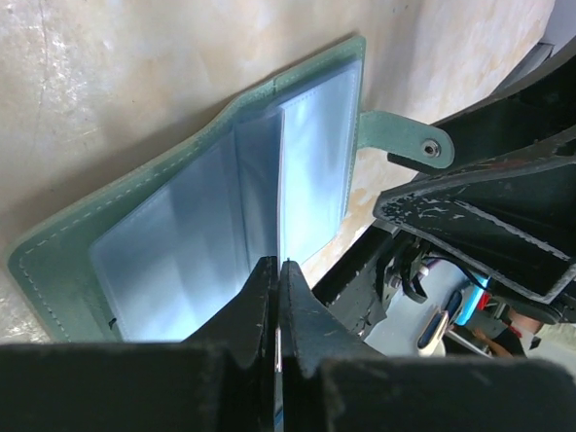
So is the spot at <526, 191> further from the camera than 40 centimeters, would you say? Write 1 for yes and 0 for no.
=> 0
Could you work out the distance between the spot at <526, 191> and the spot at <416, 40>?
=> About 11.2 centimeters, straight-line.
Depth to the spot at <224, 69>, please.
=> That's 13.2 centimeters.
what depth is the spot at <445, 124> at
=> Maybe 21.5 centimeters.
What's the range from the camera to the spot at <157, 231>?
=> Maybe 13.2 centimeters.
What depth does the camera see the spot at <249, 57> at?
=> Roughly 13.9 centimeters.
